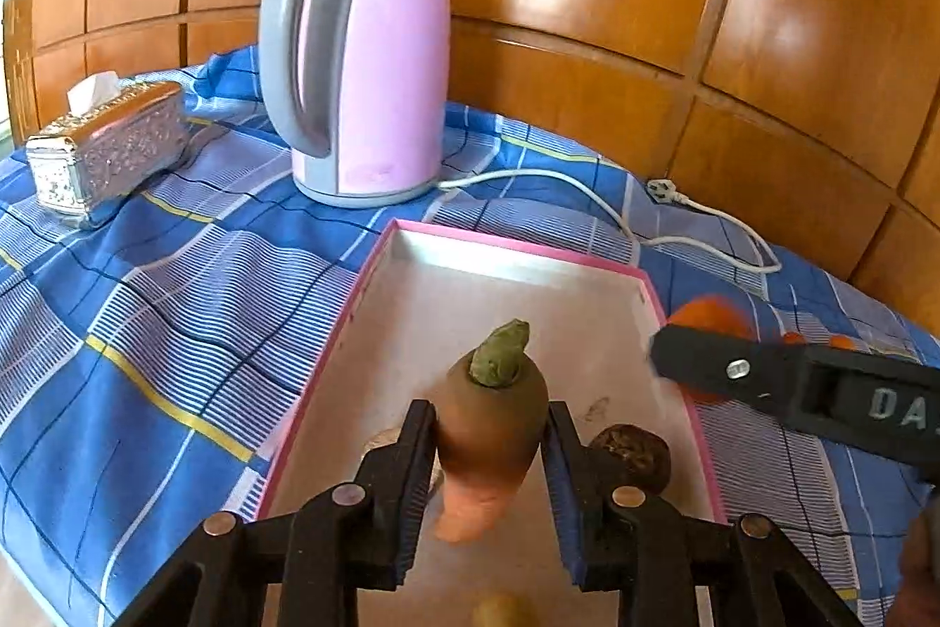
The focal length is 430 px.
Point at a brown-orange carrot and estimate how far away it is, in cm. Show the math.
Pixel: (491, 428)
Edges: (438, 434), (544, 426)
Size in the image = √((544 − 438)² + (434 − 426)²) = 106 px
Real size ≈ 2.6 cm
Depth = focal length × real size / size in the image = 430 × 2.6 / 106 = 10.5 cm
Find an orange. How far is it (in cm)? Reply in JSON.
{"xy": [710, 315], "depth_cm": 13.5}
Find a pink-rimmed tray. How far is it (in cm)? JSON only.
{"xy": [513, 252], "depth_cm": 29.3}
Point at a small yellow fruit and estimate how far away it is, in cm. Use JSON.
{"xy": [506, 625], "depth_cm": 11.6}
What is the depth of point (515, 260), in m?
0.296
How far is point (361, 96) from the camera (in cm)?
28.7
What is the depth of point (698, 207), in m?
0.475
